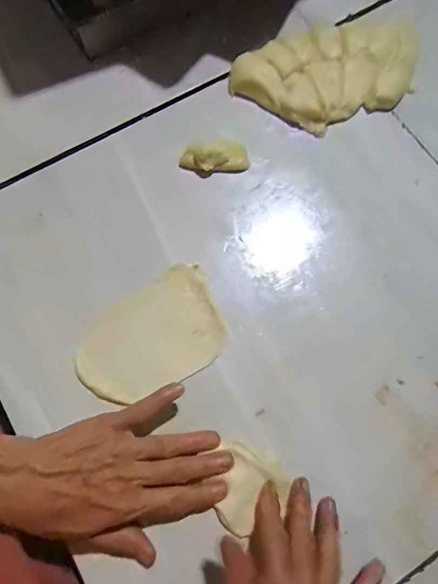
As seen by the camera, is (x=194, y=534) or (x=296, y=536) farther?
(x=194, y=534)

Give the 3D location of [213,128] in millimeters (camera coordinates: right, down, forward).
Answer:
(-6, -176, 433)

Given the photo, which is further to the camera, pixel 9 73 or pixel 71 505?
pixel 9 73

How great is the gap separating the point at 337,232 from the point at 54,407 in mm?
361

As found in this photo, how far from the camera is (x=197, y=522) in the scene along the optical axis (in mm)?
401

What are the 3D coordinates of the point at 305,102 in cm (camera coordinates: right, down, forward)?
(9.5, -20.7, 43.8)

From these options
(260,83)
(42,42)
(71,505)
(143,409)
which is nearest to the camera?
(71,505)

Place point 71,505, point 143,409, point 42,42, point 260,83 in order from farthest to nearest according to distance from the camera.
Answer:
point 260,83
point 42,42
point 143,409
point 71,505

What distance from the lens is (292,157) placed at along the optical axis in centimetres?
44.4

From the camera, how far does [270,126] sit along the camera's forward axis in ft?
1.45

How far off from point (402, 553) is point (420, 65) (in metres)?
0.51

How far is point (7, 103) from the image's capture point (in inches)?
17.23

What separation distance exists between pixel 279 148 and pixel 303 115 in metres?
0.04

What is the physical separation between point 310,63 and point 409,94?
11.9cm

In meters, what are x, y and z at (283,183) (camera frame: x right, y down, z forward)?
(0.073, -0.123, 0.455)

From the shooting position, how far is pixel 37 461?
11.23 inches

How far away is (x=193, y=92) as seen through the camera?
1.506 ft

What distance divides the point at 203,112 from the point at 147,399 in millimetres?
308

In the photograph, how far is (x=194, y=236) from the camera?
47.7 centimetres

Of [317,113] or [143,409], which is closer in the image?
[143,409]

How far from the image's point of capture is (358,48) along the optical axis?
451 millimetres

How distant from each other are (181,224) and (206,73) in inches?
7.12

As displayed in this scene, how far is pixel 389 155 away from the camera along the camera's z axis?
0.43 meters
